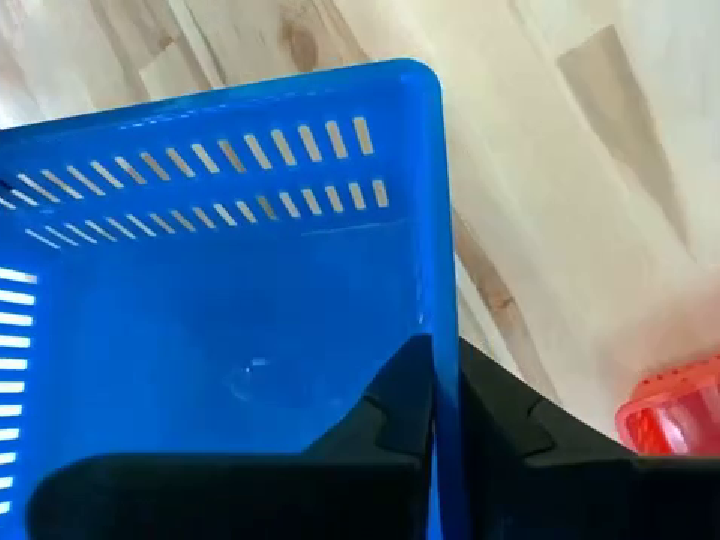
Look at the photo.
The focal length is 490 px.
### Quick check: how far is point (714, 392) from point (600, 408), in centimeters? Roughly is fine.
6 cm

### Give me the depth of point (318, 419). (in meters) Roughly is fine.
0.17 m

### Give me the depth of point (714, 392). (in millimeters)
232 mm

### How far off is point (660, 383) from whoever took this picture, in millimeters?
243 mm

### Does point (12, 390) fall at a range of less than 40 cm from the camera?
yes

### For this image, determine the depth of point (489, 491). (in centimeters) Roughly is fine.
7 cm

